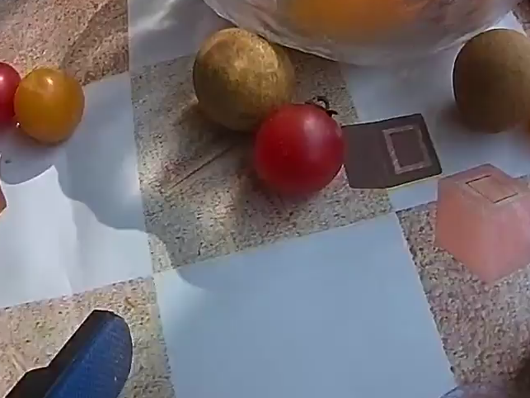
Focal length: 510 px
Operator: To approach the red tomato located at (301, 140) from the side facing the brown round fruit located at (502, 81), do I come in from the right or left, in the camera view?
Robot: right
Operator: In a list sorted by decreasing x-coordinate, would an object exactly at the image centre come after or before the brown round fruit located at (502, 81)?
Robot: after
